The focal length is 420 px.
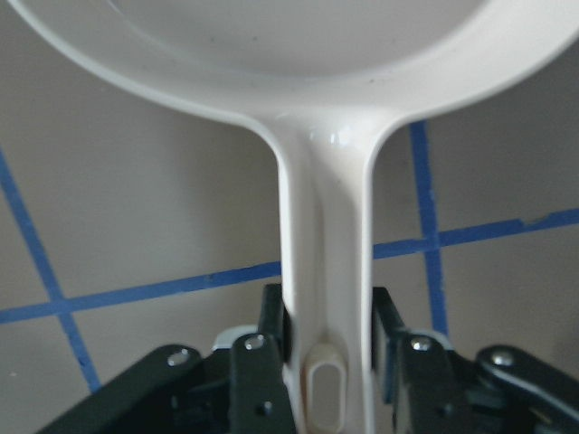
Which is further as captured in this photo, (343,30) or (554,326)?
(554,326)

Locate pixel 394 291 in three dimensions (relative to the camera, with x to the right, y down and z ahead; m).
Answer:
(0.062, 0.046, 0.256)

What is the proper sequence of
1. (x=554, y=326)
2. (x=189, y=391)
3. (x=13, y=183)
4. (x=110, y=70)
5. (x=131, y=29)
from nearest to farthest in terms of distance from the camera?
(x=189, y=391) → (x=110, y=70) → (x=131, y=29) → (x=13, y=183) → (x=554, y=326)

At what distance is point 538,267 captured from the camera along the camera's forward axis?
0.835 ft

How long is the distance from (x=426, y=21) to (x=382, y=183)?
8.9 centimetres

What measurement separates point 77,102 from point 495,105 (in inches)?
8.98

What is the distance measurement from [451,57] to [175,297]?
198mm

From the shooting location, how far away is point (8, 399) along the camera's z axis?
27.7 centimetres

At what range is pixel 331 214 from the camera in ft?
0.482

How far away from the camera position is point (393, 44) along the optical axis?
0.606 ft

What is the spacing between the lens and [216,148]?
23.5 cm

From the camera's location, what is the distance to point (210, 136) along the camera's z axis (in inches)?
9.19

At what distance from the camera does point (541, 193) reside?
0.799 feet

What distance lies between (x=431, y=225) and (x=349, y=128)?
123 millimetres

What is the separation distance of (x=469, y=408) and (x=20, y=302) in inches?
10.56

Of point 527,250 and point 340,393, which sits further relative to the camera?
point 527,250

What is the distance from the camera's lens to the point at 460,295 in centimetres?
25.9

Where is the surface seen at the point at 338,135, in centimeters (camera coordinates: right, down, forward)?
(1.6, -2.8, 14.7)

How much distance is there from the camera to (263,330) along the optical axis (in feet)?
0.389

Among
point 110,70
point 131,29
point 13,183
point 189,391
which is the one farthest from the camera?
point 13,183

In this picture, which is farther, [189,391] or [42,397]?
[42,397]

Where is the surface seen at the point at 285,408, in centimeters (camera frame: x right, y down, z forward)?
(-0.2, 3.8, 8.3)

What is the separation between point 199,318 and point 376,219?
0.410 feet
